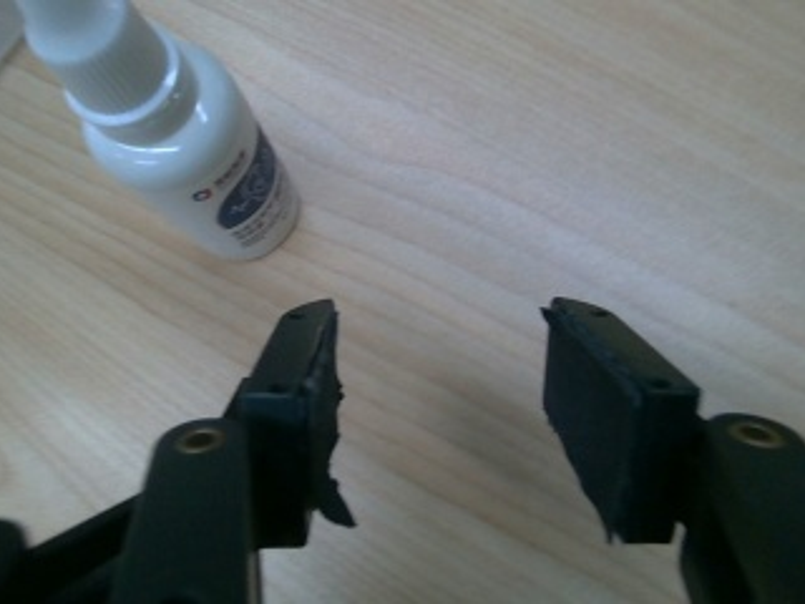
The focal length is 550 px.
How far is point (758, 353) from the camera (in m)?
0.135
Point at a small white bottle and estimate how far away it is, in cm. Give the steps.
Position in the image: (184, 144)
Opposite edges: (93, 156), (230, 76)
Size in the image = √((230 − 93)² + (156 − 76)²) = 159 px
True size ≈ 2.9 cm
Distance from the camera = focal length × true size / size in the image = 550 × 2.9 / 159 = 10.0 cm
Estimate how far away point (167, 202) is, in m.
0.110
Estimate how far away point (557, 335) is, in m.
0.094
